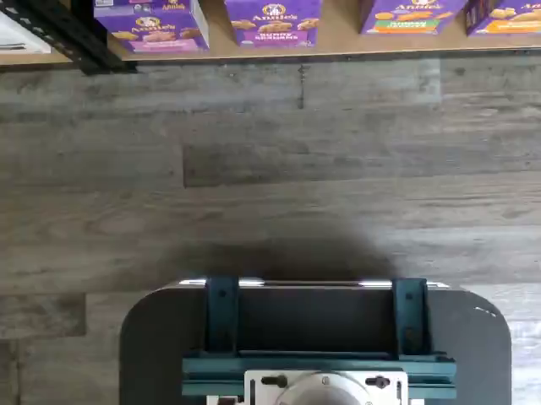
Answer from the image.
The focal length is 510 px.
| viewer distance to the spot at column 273, row 25 | 32 in. |
| 3D distance between the spot at column 273, row 25 and the spot at column 17, row 387 | 33 in. |
| the spot at column 46, row 147 compared to the spot at column 374, row 292, nearer | The spot at column 374, row 292. |
| straight-line distance the spot at column 46, row 147 to the spot at column 65, row 391 | 19 in. |
| the spot at column 65, row 391 camera depth | 39 in. |
| the spot at column 131, row 187 depth from viewpoint | 39 in. |
